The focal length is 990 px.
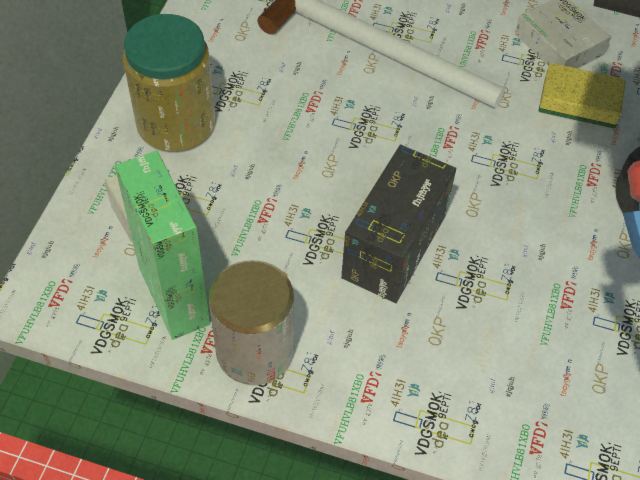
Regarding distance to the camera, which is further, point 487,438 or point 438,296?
point 438,296

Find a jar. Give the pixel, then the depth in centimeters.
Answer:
(169,81), 98.8 centimeters

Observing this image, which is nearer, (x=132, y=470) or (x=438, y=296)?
(x=438, y=296)

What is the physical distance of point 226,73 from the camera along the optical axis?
1.148 meters

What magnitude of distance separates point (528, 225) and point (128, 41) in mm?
453

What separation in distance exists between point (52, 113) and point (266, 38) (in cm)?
71.1

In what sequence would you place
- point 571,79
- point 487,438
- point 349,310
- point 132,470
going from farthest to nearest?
point 132,470 → point 571,79 → point 349,310 → point 487,438

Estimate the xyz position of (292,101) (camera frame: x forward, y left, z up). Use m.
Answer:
(1.127, 0.031, 0.158)

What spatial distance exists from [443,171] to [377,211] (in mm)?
83

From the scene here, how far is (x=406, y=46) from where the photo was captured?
1.144 m

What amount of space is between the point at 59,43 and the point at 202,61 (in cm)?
79.7

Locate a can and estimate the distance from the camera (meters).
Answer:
[252, 321], 0.843 meters

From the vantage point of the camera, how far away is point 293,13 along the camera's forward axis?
119.4 centimetres

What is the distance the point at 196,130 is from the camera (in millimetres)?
1061

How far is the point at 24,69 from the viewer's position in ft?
5.303

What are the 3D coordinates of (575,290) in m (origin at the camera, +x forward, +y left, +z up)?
(0.997, -0.258, -0.051)

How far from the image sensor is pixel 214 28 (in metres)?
1.187

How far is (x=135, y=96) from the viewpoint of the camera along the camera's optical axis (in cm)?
102.2

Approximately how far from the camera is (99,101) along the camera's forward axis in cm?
194.5
